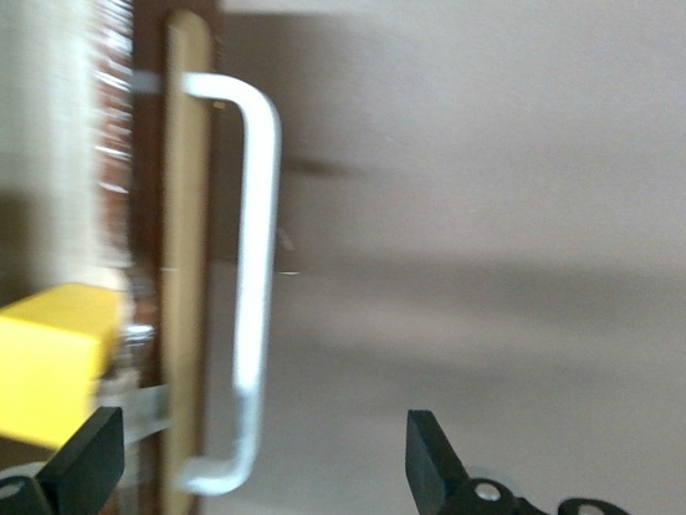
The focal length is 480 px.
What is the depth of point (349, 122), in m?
0.306
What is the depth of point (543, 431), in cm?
31.6
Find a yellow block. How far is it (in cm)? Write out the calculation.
Pixel: (40, 363)
Endpoints: (21, 441), (59, 286)
Apparent span = sqrt((59 - 21)^2 + (441 - 286)^2) = 160 px
Actual span ≈ 6.1 cm
Depth = focal length * actual span / apparent span = 480 * 6.1 / 160 = 18.3 cm
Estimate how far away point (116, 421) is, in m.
0.145
